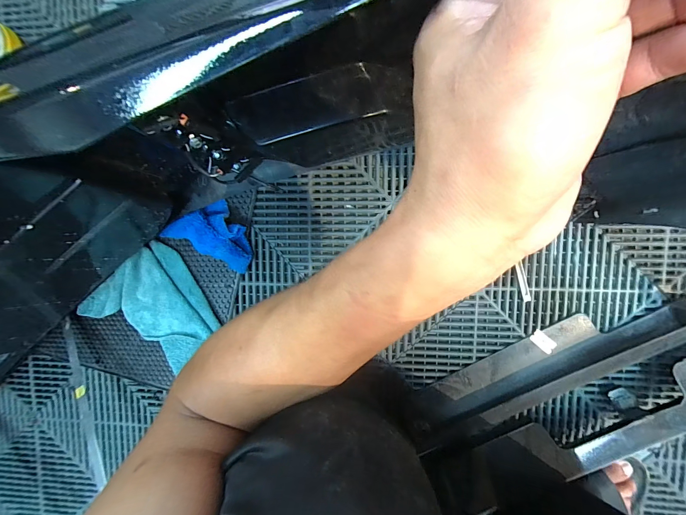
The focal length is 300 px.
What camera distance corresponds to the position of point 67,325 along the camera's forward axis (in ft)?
1.820

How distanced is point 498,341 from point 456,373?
0.087m

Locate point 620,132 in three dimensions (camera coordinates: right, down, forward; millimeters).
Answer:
(332, -149, 358)

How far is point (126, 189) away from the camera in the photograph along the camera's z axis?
372 mm

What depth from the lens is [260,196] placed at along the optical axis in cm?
51.8

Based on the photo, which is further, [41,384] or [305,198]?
[41,384]

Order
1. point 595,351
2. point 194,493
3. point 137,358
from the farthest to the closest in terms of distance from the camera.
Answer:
point 137,358 → point 595,351 → point 194,493

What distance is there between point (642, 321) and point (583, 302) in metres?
0.088

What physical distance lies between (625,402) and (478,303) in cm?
26.2

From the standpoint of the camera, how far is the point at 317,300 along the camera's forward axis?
5.90 inches

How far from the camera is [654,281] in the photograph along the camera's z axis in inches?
18.49

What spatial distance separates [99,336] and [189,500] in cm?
58.2

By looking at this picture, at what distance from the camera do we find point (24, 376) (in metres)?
0.602

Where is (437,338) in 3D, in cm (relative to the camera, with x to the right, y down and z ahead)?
(16.1, 13.8, 51.3)

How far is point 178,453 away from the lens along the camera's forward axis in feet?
0.564

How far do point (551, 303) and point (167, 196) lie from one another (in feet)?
2.064

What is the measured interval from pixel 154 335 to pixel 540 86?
2.080ft

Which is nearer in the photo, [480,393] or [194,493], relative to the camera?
[194,493]

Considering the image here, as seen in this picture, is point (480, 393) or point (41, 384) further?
point (41, 384)

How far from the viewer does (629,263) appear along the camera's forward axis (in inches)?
18.52

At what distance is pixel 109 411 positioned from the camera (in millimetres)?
615

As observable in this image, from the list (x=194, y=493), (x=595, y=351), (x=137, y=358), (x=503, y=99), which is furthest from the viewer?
(x=137, y=358)

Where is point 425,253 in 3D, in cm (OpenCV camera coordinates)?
(3.0, -0.2, 10.9)
